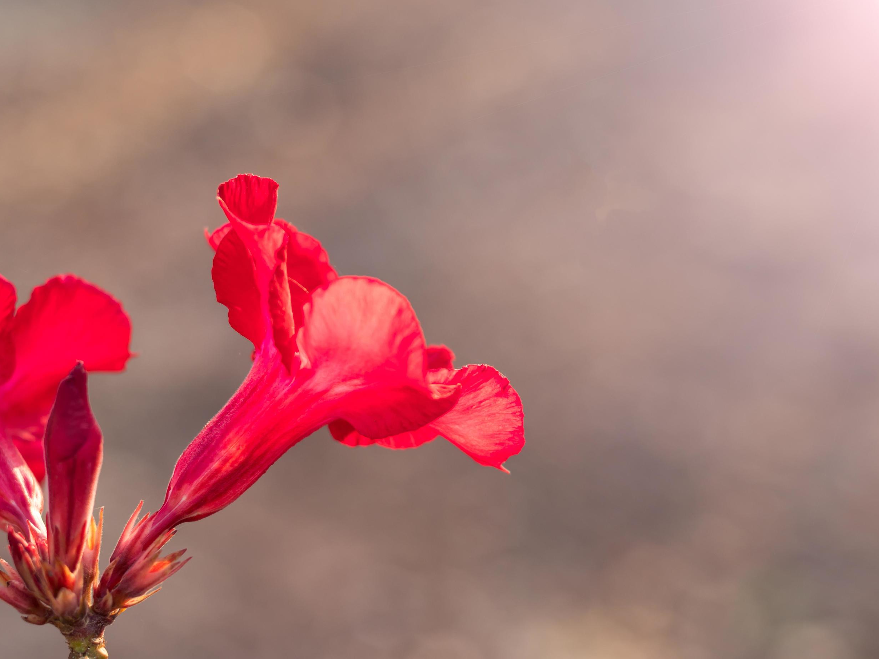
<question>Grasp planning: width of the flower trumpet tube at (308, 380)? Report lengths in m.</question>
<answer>0.046 metres</answer>
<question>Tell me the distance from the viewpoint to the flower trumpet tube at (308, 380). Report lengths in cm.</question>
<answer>12.5 centimetres</answer>
